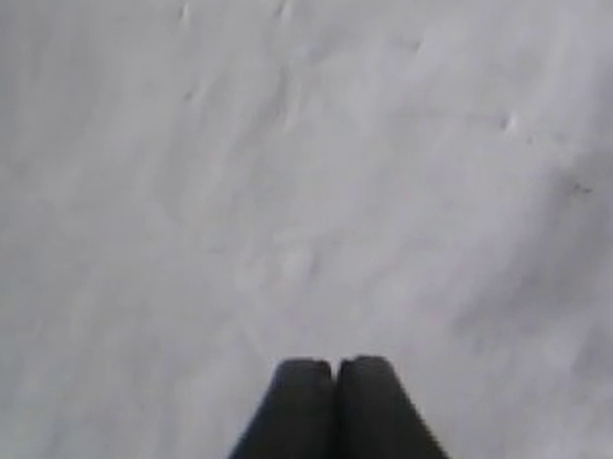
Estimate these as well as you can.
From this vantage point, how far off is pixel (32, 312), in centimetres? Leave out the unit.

31.3

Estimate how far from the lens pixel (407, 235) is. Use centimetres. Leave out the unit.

26.6

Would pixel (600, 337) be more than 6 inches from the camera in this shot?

yes

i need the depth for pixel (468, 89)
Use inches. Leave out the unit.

10.3

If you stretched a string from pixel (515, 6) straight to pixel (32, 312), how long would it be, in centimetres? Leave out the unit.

17.6

